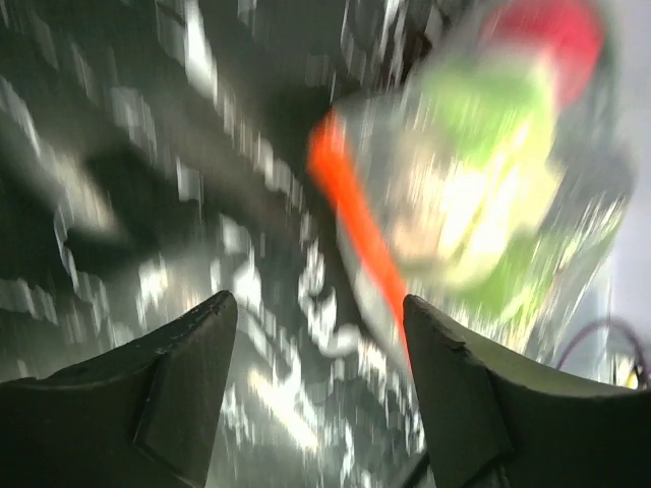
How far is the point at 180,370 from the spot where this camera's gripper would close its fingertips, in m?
0.068

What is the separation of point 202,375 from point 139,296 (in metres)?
0.078

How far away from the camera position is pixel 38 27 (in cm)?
12.8

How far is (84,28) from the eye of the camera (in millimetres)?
135

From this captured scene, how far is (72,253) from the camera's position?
14.8 centimetres

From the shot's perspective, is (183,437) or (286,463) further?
(286,463)

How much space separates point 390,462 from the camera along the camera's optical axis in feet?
1.089

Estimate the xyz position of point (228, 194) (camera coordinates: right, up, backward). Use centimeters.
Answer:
(-4.5, 2.4, -18.2)

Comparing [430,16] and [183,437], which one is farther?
[430,16]

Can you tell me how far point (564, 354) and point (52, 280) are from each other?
0.604 m

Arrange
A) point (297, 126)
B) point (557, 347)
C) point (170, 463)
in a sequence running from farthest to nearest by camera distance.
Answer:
1. point (557, 347)
2. point (297, 126)
3. point (170, 463)

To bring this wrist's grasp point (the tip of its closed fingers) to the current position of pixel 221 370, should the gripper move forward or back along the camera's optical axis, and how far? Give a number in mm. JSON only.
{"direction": "back", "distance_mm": 23}

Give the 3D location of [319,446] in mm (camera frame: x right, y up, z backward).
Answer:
(-5, -135, -267)

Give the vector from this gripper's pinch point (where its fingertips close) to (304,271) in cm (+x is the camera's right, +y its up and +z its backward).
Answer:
(-1.1, 0.6, -7.3)

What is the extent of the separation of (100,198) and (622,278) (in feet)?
2.399

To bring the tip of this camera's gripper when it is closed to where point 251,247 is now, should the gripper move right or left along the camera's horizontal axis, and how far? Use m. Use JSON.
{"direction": "left", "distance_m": 0.035}

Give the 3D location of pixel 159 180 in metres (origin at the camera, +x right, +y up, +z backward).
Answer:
(-0.069, 0.028, -0.162)

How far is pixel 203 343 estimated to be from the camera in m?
0.106

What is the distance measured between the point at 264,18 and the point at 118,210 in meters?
0.104

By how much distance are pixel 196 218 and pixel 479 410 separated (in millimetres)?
140

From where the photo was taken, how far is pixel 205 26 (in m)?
0.159

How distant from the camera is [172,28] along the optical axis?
0.498 ft

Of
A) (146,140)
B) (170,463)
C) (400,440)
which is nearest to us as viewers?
(170,463)

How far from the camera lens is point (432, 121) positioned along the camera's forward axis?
184mm

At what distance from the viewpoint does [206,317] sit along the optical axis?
0.363 feet

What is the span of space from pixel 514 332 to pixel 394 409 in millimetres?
119

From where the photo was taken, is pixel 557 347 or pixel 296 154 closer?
pixel 296 154
